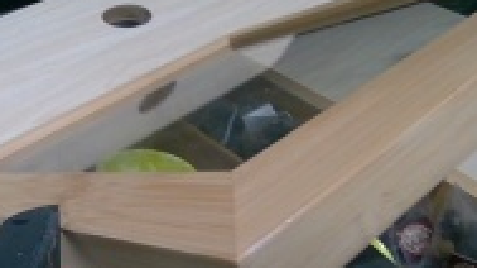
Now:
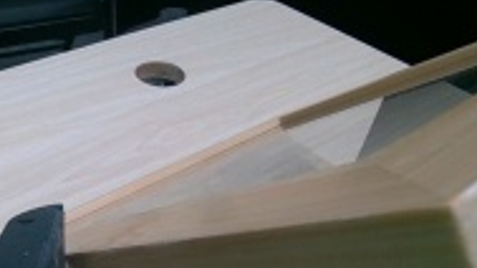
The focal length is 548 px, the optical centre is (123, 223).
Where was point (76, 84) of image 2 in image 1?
[45, 33]
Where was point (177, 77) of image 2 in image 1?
[144, 17]
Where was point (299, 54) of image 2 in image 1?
out of view
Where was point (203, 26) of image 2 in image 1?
out of view
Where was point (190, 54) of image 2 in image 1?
out of view
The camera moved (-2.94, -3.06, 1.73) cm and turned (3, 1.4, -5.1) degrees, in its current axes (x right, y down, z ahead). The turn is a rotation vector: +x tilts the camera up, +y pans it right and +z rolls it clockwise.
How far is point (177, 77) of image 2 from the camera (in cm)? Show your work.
Same point in image 1: (144, 17)
Lens distortion: small
Corrected for the turn = (144, 17) rotated by (-3, -1.4, 5.1) degrees = (147, 51)
Shift in x = 147 - 177 = -30 px
Pixels from centre = 147 - 123 = 24 px
Depth = (focal length × move right - pixels from centre × move ahead) / shift = (548 × (-2.94) - 24 × 1.73) / (-30) = (-1611.12 - 41.52) / (-30) = -1652.64 / (-30) = 55.1 cm
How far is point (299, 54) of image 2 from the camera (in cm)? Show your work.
Same point in image 1: out of view, so can't triangulate
Depth ≈ 59.8 cm
